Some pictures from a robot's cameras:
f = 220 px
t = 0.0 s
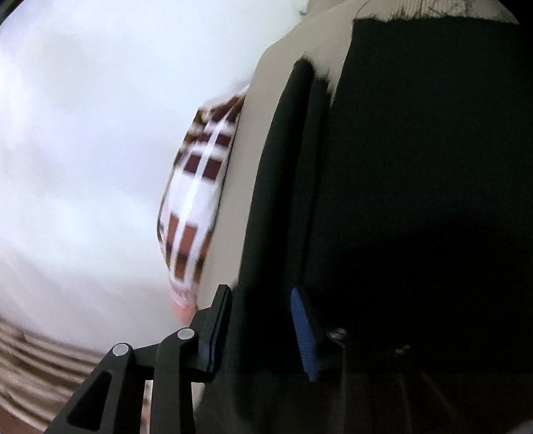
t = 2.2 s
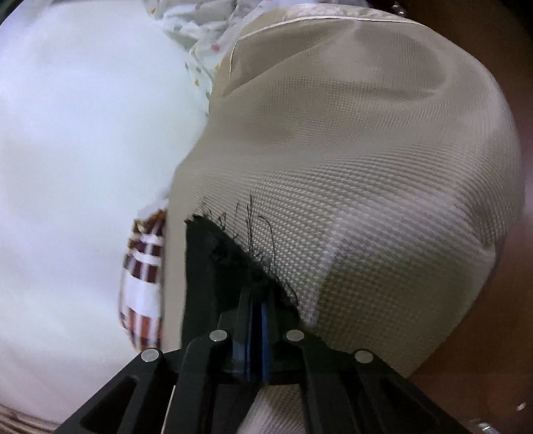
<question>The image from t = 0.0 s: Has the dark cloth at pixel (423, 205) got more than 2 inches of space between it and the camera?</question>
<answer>Yes.</answer>
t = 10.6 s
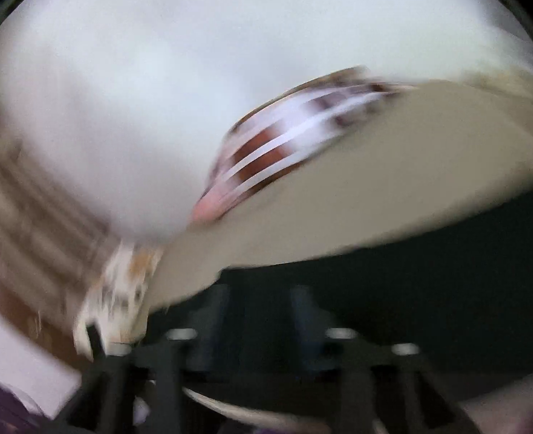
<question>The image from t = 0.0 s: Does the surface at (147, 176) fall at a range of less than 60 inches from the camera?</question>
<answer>Yes.</answer>
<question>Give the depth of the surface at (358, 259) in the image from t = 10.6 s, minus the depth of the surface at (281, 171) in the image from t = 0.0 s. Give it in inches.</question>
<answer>4.4</answer>
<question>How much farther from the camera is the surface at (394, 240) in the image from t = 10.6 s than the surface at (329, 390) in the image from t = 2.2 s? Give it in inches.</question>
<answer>7.0</answer>
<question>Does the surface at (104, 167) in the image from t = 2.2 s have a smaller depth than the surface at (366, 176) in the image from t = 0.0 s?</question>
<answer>No.</answer>
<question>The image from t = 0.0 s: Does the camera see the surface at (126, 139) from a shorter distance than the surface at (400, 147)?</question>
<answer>No.</answer>
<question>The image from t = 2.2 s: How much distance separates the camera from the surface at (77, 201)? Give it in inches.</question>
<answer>22.4</answer>
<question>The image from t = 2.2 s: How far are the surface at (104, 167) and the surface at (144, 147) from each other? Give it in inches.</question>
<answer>6.4</answer>
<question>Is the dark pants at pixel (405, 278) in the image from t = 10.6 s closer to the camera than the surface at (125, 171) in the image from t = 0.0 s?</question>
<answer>Yes.</answer>
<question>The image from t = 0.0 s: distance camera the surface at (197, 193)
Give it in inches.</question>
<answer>19.3</answer>
